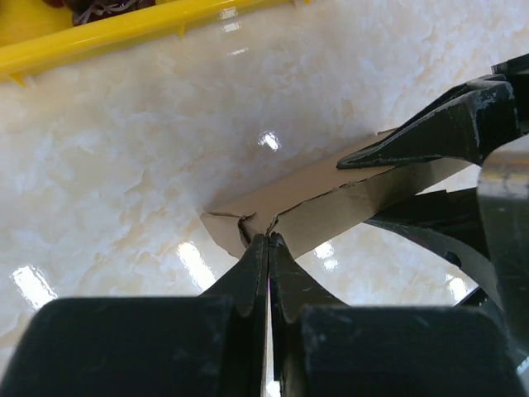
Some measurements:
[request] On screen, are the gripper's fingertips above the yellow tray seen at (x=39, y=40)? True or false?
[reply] False
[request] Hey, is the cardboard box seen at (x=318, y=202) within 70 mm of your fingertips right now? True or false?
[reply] True
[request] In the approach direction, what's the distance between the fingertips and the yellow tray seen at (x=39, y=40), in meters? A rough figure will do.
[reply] 0.12 m
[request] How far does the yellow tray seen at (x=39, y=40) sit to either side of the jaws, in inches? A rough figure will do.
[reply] Left: 6 in
